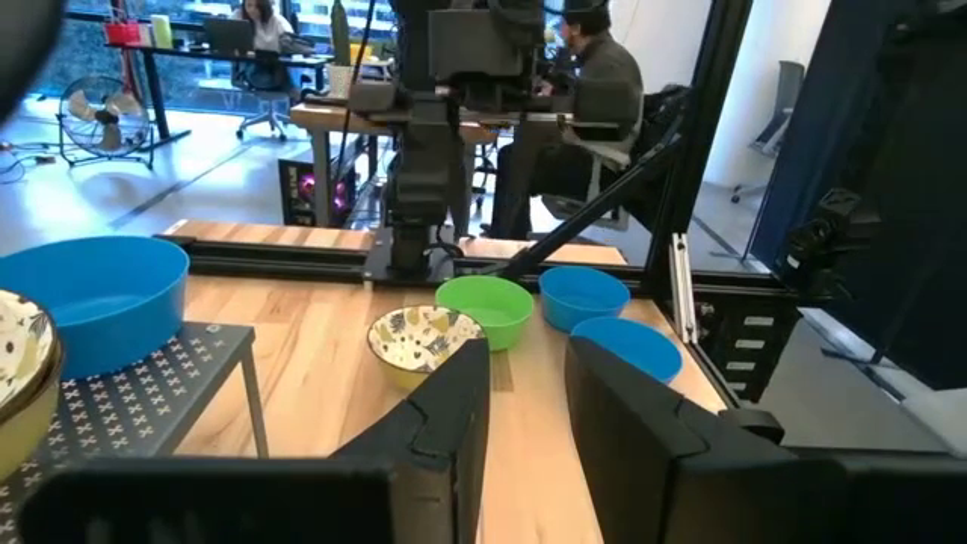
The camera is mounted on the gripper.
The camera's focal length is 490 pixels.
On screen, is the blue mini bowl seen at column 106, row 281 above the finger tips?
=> yes
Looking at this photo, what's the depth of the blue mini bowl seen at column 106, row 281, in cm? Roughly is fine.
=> roughly 35 cm
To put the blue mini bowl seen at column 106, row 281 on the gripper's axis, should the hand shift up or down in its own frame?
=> down
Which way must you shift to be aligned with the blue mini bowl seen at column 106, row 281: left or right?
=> left
